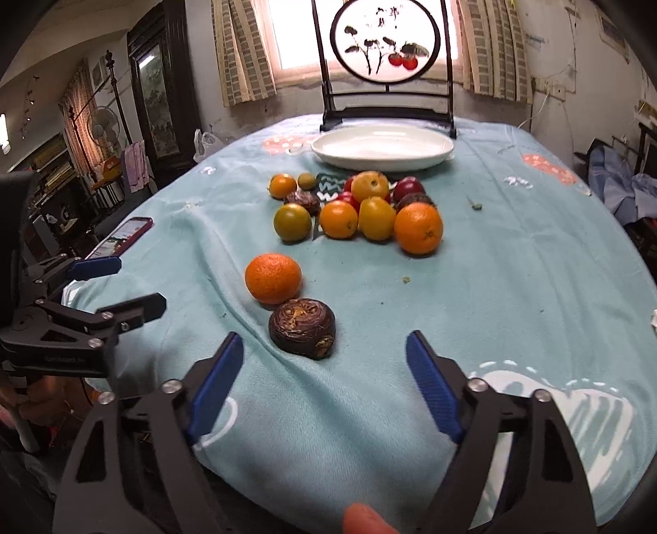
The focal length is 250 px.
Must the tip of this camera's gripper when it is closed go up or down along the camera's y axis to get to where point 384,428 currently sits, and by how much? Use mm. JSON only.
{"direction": "down", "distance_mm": 41}

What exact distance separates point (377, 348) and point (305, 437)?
72 millimetres

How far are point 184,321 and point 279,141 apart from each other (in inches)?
19.87

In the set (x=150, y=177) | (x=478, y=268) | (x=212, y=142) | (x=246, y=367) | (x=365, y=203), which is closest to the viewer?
(x=246, y=367)

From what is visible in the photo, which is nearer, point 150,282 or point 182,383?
point 182,383

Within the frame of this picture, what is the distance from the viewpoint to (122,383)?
139 mm

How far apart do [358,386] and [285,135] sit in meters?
0.621

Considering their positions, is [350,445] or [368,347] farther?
[368,347]

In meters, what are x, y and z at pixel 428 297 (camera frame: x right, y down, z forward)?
(0.077, 0.022, 0.179)

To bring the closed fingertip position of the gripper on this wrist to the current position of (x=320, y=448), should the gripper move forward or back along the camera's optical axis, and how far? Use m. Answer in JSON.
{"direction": "back", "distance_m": 0.024}

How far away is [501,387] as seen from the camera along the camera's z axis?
0.368 feet

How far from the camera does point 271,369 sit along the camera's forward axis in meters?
0.145

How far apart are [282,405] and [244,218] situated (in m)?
0.247

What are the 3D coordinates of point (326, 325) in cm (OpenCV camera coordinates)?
(0.1, 3.5, 15.5)

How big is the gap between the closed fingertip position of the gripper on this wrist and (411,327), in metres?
0.066

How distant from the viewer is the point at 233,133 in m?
1.440

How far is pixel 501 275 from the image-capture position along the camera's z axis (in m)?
0.180

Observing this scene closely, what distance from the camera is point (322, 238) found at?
25.3 centimetres

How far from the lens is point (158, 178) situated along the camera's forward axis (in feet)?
5.311

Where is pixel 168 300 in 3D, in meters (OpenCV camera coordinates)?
(-0.152, 0.031, 0.209)

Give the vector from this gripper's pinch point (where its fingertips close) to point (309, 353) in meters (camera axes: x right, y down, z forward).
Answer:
(-0.011, 0.015, 0.018)

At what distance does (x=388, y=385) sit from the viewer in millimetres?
131

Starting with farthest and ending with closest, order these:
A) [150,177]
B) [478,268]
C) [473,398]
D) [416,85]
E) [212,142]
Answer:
[150,177], [212,142], [416,85], [478,268], [473,398]

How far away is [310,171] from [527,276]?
340mm

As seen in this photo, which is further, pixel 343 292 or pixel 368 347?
pixel 343 292

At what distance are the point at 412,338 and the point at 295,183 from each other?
278mm

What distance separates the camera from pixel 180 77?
3.526ft
